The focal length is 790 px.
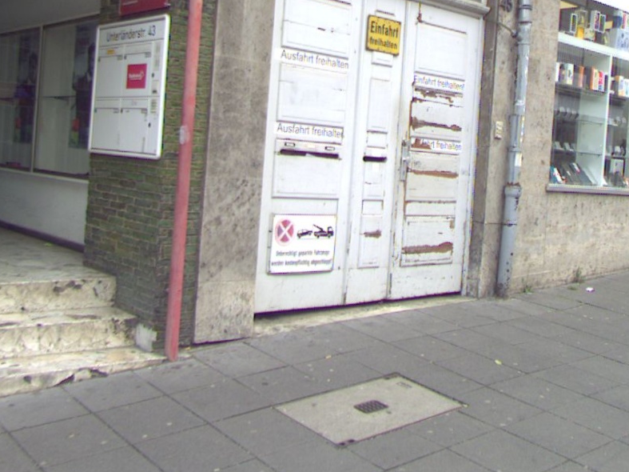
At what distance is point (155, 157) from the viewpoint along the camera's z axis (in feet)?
15.4

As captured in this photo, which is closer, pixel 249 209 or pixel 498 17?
pixel 249 209

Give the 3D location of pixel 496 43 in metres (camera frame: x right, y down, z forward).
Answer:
(1.53, -1.55, 6.52)

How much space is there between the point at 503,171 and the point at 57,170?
12.2ft

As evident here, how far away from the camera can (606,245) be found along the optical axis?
26.1 ft

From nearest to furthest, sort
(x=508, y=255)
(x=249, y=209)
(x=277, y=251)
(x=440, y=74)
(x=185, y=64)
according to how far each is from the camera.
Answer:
1. (x=185, y=64)
2. (x=249, y=209)
3. (x=277, y=251)
4. (x=440, y=74)
5. (x=508, y=255)

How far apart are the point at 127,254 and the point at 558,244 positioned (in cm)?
414

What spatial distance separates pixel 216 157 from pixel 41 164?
8.35 feet

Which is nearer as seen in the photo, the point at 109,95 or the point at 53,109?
the point at 109,95

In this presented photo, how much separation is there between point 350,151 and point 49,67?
275 cm

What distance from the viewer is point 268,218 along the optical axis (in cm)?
534

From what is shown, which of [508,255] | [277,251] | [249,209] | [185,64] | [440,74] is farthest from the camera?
[508,255]

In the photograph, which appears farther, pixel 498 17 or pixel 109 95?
pixel 498 17

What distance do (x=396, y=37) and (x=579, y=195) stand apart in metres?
2.71

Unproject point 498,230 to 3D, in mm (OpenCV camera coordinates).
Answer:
(1553, -47, 6744)

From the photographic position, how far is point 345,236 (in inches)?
229

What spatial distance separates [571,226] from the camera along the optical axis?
293 inches

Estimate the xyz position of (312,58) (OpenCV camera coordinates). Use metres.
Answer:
(-0.02, -1.19, 5.42)

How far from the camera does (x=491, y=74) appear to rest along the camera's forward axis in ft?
21.5

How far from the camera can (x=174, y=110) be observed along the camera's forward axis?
15.0 feet

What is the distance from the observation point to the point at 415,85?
6.16 metres

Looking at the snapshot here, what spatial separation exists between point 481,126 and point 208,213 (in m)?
2.86

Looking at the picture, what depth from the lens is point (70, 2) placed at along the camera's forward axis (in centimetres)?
631
